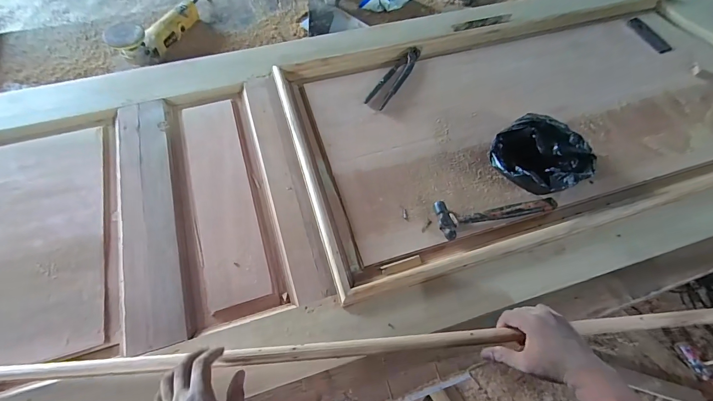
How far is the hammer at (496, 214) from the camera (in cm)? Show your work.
Edge pixels: (433, 211), (557, 207)
True size parallel to the image plane ≈ 24.3 cm
Size in the image = √((557 − 433)² + (211 − 207)²) = 124 px
Focal length ≈ 350 px
Depth = focal length × true size ÷ size in the image = 350 × 24.3 ÷ 124 = 68.6 cm
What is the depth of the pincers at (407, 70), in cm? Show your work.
Edge pixels: (412, 47), (366, 104)
True size parallel to the image plane ≈ 17.8 cm
Size in the image = √((412 − 366)² + (104 − 47)²) = 73 px
Depth = focal length × true size ÷ size in the image = 350 × 17.8 ÷ 73 = 85.3 cm
